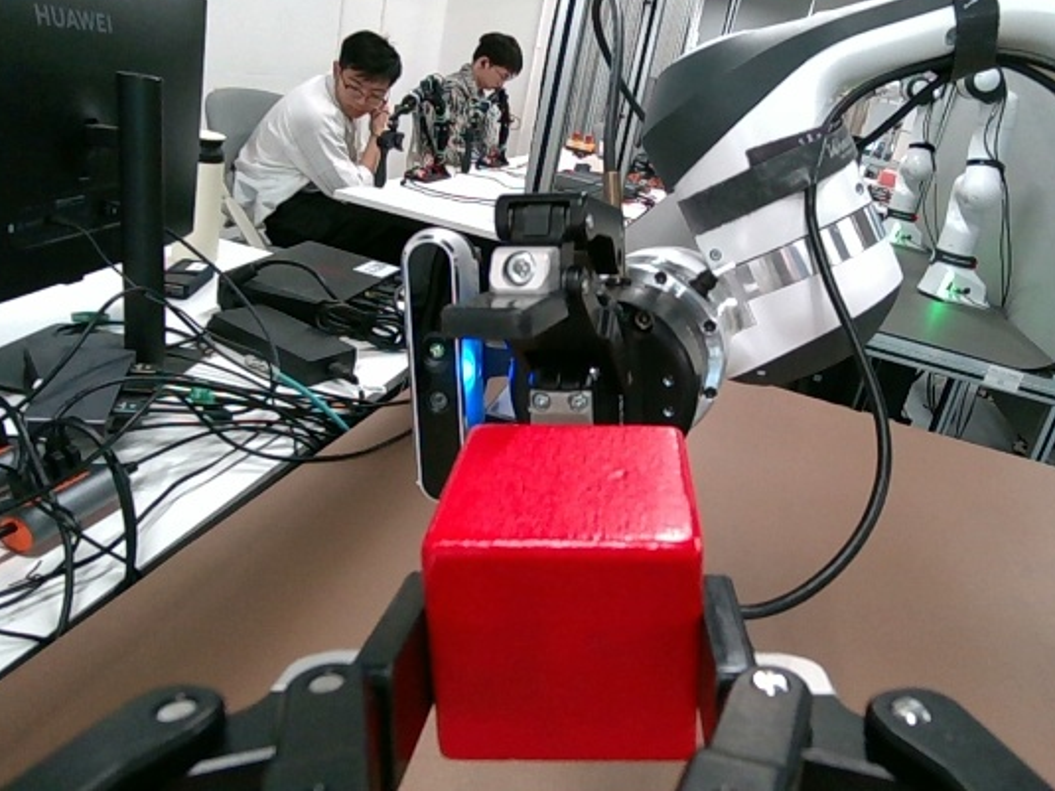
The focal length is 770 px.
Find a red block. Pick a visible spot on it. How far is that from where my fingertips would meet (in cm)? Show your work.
Where the fingertips would meet: pixel (567, 615), depth ~ 16.4 cm
Red block: pixel (561, 590), depth ~ 13.3 cm
Ahead = object depth - fingertip depth = 13.3 - 16.4 = -3.1 cm
Right of the fingertips ~ 0.1 cm
Down from the fingertips ~ -1.6 cm
Straight-line distance = sqrt(ahead**2 + right**2 + down**2) = sqrt((-3.1)**2 + 0.1**2 + (-1.6)**2) = 3.5 cm
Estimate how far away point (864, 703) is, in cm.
63.2
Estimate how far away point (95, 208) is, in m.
0.873
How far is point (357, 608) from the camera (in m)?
0.608
